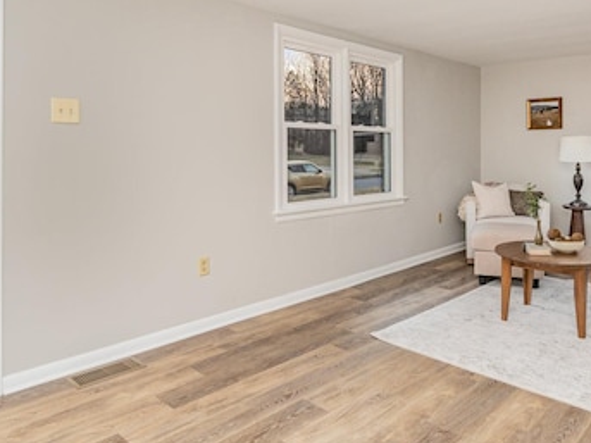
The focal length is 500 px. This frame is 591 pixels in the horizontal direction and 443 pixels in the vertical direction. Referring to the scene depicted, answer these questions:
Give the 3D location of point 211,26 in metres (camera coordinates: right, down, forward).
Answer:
(-0.55, -1.31, 3.40)

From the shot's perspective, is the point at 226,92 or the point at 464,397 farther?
the point at 226,92

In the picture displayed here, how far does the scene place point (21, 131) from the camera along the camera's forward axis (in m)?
2.78

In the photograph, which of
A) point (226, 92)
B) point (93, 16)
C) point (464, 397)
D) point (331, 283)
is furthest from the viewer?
point (331, 283)

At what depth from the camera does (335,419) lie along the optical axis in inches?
92.2

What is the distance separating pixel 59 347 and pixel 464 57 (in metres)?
4.52

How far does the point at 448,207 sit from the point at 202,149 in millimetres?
3145

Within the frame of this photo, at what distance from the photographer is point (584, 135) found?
4851mm

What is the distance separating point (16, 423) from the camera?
8.42 ft

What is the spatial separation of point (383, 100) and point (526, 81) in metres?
1.91

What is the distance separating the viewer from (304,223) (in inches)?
162

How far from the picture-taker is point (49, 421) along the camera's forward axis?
2553 mm

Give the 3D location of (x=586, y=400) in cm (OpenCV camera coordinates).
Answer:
(139, 86, 229)

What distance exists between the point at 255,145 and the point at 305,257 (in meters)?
1.02

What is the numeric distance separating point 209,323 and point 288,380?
3.27ft

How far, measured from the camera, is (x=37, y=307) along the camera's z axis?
2922 mm

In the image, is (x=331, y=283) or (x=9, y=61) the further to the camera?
(x=331, y=283)

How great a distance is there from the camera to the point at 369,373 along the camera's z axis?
2770 millimetres

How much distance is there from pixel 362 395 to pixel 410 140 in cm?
305

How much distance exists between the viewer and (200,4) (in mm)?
3340

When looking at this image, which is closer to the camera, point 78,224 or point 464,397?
point 464,397

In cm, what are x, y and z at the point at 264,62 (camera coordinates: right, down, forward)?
(-21, -118, 370)

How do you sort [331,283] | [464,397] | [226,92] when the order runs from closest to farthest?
[464,397], [226,92], [331,283]
